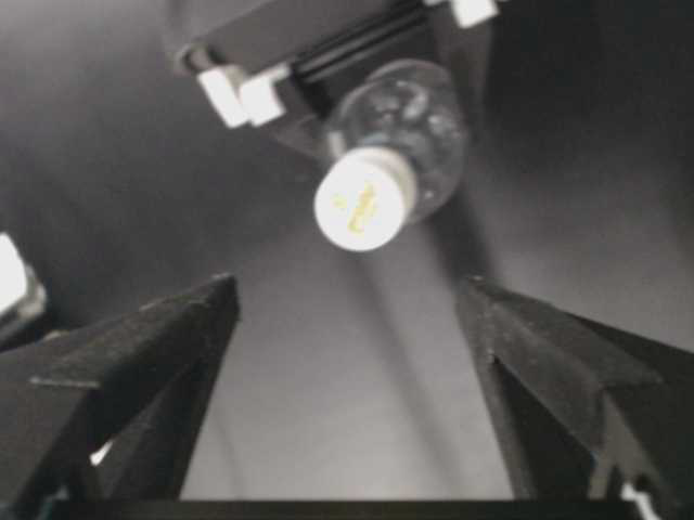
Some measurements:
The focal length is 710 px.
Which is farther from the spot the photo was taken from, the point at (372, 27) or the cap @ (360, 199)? The point at (372, 27).
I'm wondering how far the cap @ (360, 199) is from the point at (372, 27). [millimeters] 118 millimeters.
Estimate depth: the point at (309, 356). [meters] 0.492 meters.
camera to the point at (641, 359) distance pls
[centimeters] 9.6 centimeters.
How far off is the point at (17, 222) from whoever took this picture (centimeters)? 50.6 centimeters.
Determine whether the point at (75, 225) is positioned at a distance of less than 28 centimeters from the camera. No.
